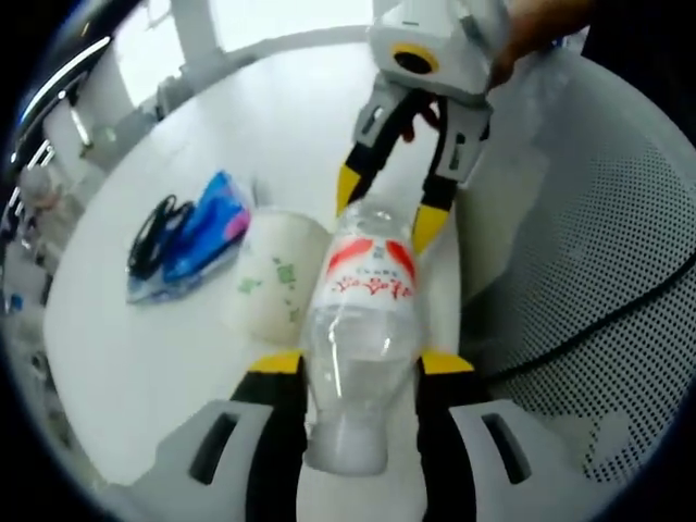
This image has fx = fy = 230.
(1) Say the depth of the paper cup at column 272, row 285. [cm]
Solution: Its depth is about 13.2 centimeters.
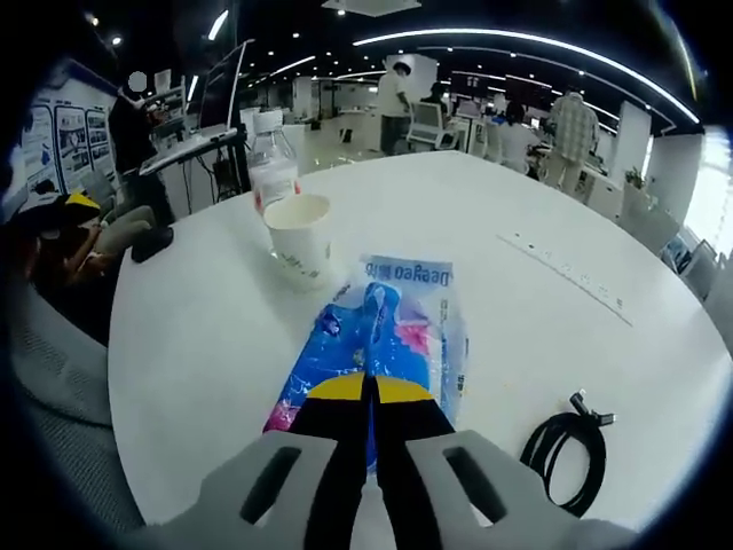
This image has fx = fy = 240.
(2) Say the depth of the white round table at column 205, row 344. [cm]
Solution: Its depth is about 18.8 centimeters.
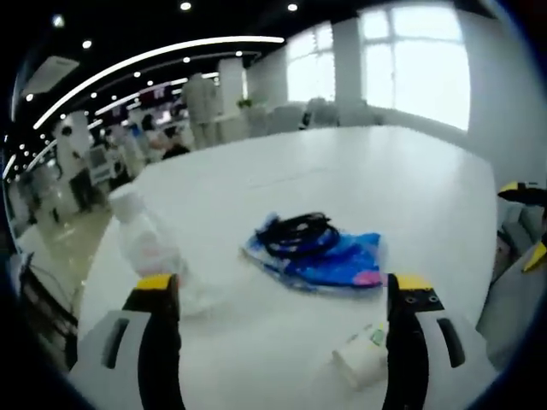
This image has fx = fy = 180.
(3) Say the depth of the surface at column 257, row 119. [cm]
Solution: Its depth is about 216.9 centimeters.
